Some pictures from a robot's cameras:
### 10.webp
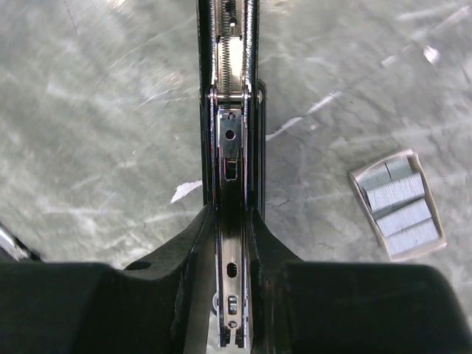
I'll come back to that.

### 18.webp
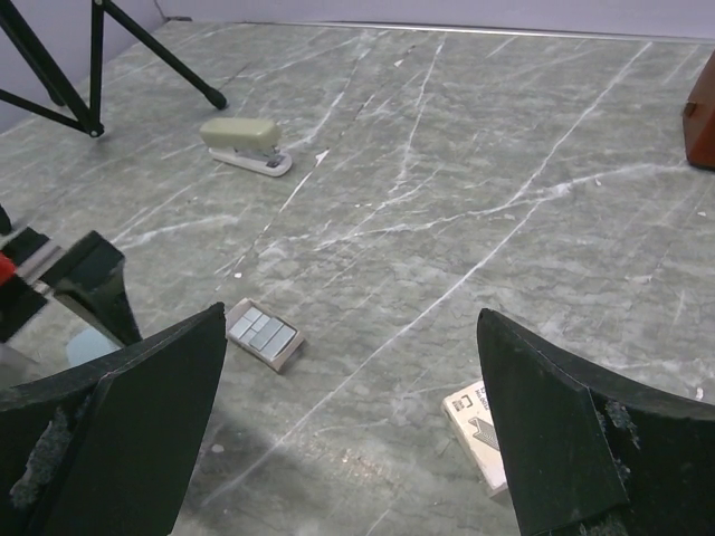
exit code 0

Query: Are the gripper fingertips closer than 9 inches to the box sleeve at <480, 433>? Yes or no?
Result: yes
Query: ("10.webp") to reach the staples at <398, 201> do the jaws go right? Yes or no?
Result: yes
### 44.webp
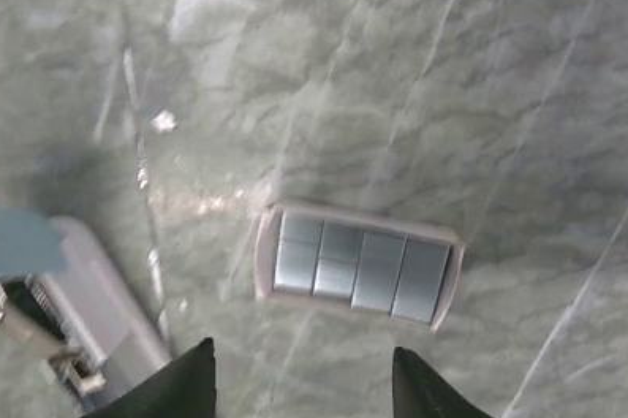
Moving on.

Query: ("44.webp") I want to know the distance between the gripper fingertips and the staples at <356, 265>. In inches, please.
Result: I estimate 2.0 inches.
